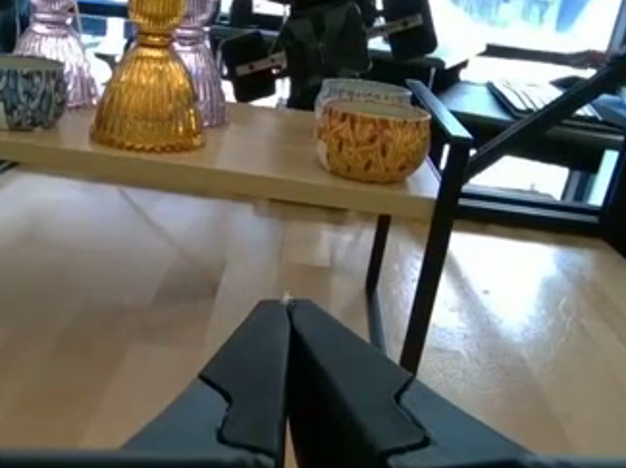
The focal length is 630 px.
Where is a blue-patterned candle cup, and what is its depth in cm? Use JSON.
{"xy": [14, 87], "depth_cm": 35.0}
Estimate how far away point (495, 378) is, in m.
0.43
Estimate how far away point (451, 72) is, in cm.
126.8
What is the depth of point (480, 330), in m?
0.49
